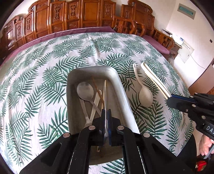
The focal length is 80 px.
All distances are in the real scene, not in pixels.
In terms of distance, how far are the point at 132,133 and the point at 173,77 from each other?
0.466 meters

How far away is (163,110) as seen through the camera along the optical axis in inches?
8.97

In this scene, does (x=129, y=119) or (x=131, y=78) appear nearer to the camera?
(x=129, y=119)

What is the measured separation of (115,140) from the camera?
6.8 centimetres

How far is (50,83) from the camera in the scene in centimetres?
21.8

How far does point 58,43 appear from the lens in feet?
1.151

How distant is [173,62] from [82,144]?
2.049 meters

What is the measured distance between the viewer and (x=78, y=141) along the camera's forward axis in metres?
0.061

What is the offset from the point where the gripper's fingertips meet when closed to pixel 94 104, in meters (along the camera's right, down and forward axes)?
(-0.031, -0.002, 0.067)

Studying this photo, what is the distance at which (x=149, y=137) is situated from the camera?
6.2cm

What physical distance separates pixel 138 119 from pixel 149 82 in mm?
159

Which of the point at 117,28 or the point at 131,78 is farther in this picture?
the point at 117,28

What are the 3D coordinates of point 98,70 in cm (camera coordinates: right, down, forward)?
(-2.3, -5.5, 21.3)

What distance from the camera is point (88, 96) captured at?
20.5 cm

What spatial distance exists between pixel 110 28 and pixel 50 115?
1.170 m

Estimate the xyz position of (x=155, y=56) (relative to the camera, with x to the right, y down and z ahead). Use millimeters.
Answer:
(317, -227, 432)

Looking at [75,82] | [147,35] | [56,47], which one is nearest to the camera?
[75,82]

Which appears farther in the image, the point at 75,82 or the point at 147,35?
the point at 147,35

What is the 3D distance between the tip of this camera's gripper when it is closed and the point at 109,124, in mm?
44

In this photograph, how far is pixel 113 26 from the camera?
0.914m

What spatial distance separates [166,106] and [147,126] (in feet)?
0.386

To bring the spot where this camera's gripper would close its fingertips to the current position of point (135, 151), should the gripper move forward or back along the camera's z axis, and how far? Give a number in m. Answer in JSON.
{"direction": "back", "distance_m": 0.082}

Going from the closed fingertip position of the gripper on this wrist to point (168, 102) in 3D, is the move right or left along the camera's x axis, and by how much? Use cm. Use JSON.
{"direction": "right", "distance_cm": 10.3}

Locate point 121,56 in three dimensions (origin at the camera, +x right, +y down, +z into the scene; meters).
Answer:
(0.064, -0.157, 0.343)

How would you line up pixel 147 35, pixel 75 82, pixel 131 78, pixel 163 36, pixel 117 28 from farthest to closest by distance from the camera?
pixel 147 35
pixel 163 36
pixel 117 28
pixel 131 78
pixel 75 82

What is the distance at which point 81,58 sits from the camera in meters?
0.297

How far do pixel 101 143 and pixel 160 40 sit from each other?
1594mm
